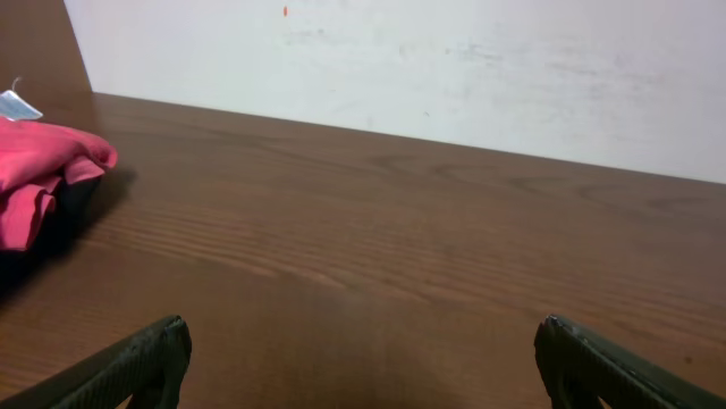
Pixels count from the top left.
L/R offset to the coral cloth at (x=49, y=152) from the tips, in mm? Left by 270 mm
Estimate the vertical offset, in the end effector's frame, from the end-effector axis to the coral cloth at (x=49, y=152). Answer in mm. Down by 25 mm
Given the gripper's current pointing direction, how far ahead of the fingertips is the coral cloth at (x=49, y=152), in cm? 22.8 cm
